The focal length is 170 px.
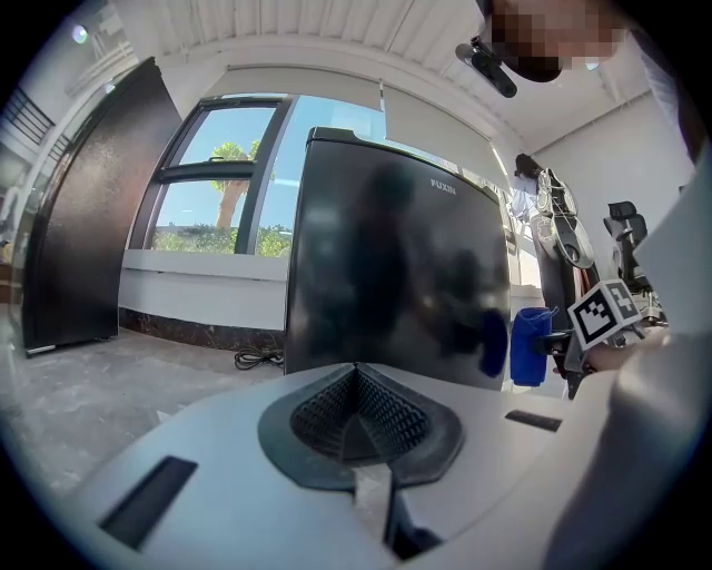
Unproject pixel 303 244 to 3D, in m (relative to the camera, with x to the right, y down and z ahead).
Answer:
(-0.055, -0.040, 0.174)

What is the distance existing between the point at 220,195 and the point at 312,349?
4.277 feet

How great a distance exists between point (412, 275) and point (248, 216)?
1002mm

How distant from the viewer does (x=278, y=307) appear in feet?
2.063

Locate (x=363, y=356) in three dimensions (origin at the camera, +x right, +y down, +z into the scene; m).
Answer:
(0.010, 0.084, 0.178)

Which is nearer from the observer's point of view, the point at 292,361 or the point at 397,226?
the point at 292,361

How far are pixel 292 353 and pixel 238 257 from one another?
60.3 centimetres

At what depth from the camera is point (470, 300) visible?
0.227 meters

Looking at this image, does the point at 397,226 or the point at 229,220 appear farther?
the point at 229,220

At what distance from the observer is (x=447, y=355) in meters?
0.190

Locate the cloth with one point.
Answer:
(525, 347)

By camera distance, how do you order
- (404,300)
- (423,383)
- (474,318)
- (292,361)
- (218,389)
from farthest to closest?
1. (218,389)
2. (474,318)
3. (404,300)
4. (292,361)
5. (423,383)

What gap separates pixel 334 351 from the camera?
171 millimetres

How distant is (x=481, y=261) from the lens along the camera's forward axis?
0.794ft

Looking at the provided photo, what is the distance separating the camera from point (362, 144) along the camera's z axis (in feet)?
0.654

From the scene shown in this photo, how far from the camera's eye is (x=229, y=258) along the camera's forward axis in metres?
0.576

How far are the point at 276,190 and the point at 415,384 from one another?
1222 mm

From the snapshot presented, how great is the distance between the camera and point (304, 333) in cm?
16.6
